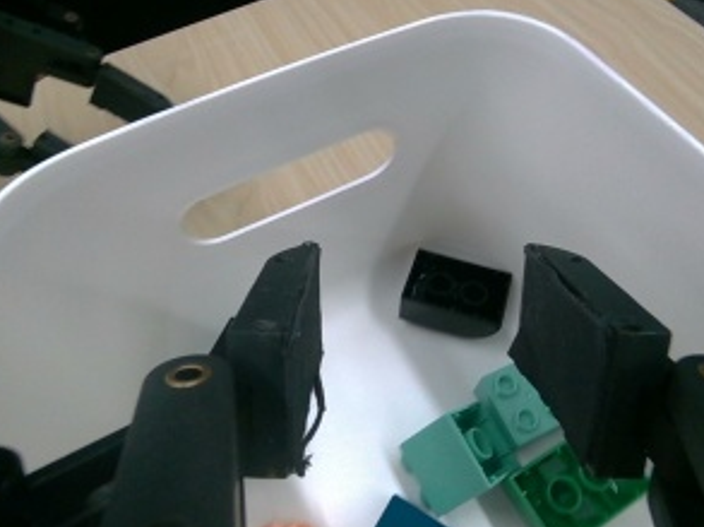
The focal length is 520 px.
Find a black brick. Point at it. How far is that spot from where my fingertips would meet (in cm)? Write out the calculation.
Where the fingertips would meet: pixel (417, 289), depth: about 11.2 cm
Black brick: pixel (457, 289), depth: about 24.6 cm
Forward = object depth - fingertip depth = 24.6 - 11.2 = 13.4 cm
Right of the fingertips: about 3.0 cm
Down from the fingertips: about 1.0 cm
Distance = sqrt(forward^2 + right^2 + down^2) = sqrt(13.4^2 + 3.0^2 + 1.0^2) = 13.8 cm
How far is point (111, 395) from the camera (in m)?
0.17
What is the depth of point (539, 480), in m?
0.20
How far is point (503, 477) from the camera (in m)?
0.20
